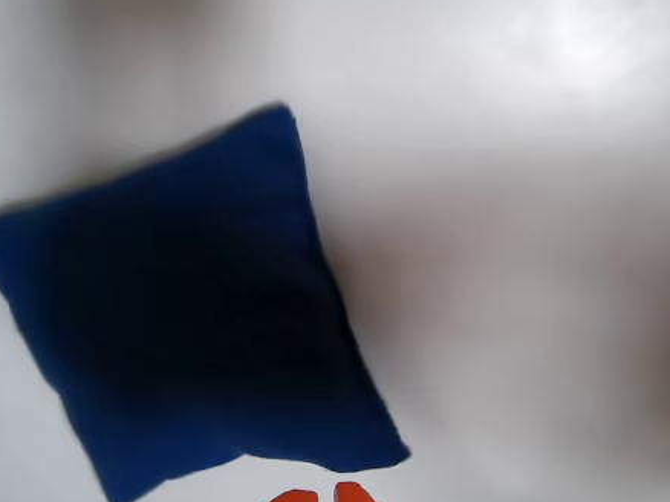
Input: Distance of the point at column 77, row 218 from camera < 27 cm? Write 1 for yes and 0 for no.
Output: 1
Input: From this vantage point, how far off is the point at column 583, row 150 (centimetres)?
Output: 13.5
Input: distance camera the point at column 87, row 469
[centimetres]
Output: 19.0
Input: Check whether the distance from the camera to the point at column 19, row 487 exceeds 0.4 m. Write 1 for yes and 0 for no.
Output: 0
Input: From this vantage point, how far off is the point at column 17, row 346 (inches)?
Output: 6.8
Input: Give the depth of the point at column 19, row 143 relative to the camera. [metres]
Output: 0.145
